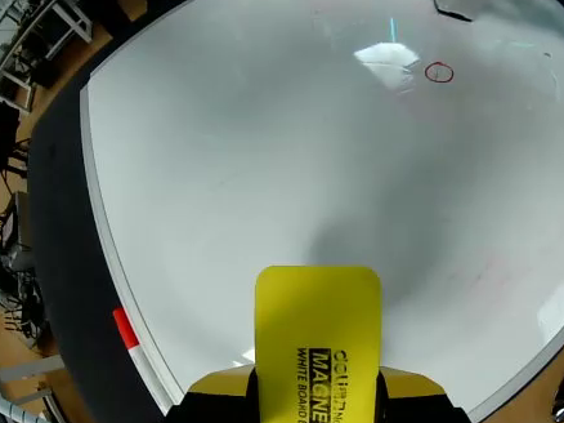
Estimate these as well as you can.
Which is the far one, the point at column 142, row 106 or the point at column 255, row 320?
point at column 142, row 106
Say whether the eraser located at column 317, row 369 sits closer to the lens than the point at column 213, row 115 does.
Yes.
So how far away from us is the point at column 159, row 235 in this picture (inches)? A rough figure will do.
8
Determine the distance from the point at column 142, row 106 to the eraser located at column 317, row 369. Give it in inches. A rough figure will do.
11
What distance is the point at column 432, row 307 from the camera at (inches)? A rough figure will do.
6
